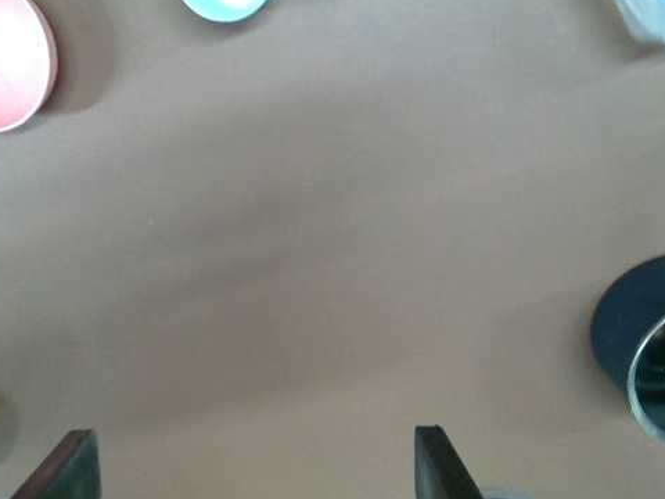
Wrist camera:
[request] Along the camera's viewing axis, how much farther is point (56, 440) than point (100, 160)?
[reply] 4.9 inches.
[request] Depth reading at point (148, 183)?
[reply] 19.9 inches.
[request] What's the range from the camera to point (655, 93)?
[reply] 18.7 inches.
